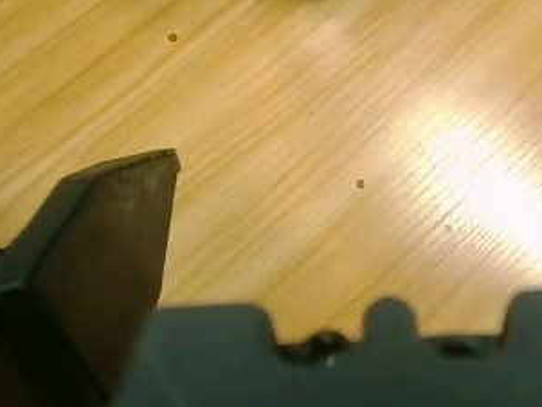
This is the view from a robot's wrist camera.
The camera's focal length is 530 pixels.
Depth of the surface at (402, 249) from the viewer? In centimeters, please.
22.3cm
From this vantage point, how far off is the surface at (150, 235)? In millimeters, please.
114mm
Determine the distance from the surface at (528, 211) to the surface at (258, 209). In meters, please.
0.120m
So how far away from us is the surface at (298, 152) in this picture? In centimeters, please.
22.5cm
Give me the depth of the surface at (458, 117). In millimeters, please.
228mm
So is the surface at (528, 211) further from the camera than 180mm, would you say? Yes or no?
yes
